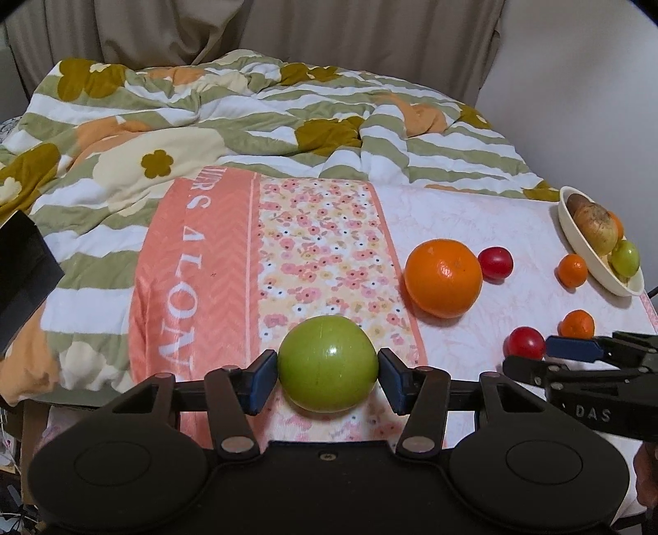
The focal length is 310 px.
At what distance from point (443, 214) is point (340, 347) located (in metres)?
0.21

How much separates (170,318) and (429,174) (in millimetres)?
654

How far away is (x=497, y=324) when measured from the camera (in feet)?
0.73

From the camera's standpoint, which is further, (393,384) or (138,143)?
(138,143)

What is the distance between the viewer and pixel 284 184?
265 millimetres

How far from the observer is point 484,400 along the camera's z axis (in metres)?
0.08

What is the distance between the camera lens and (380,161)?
0.56 metres

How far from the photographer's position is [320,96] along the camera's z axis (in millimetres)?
769

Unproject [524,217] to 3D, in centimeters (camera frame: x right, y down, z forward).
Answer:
(24.3, -8.6, 31.8)

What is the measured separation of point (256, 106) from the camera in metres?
0.65

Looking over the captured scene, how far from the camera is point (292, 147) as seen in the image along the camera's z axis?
0.60 meters

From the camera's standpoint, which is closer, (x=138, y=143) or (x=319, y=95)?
(x=138, y=143)

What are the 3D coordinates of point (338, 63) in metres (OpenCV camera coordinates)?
(0.045, -0.977, 1.084)

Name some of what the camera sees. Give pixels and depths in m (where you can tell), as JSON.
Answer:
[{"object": "wall", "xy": [575, 82]}, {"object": "green apple", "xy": [327, 363], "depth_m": 0.129}]

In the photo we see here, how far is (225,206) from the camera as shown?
0.23 meters

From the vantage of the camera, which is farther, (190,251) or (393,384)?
(190,251)

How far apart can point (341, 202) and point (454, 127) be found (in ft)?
2.68

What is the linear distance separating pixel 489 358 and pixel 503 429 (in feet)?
0.53
